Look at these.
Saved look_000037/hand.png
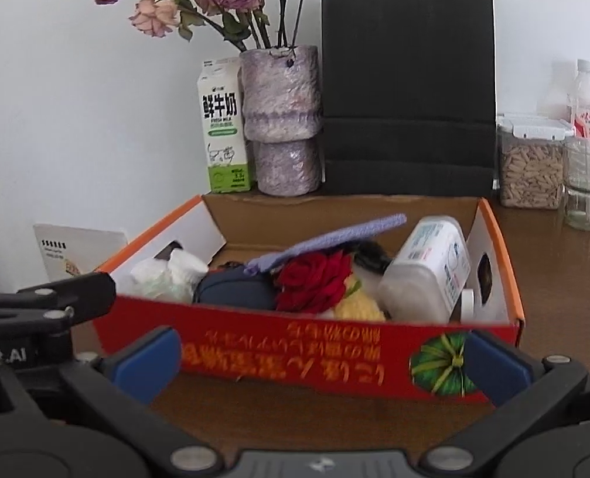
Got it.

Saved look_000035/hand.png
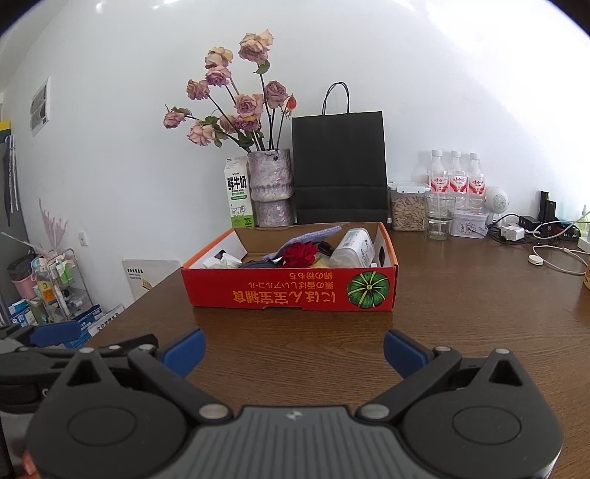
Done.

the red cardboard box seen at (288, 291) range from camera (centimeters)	39.4
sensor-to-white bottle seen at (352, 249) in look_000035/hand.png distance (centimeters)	42.7
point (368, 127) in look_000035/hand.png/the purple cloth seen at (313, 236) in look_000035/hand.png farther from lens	point (368, 127) in look_000035/hand.png
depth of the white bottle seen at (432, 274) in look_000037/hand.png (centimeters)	31.1
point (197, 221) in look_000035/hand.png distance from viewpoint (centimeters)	101.9
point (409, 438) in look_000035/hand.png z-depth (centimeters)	4.4
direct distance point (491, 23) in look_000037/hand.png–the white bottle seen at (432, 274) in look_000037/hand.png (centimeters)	38.9
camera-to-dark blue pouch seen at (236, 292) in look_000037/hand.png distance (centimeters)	35.9
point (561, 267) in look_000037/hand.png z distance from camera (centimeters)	42.1
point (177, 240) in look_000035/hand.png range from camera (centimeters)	108.3
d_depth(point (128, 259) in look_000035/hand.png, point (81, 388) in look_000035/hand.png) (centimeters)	117.5
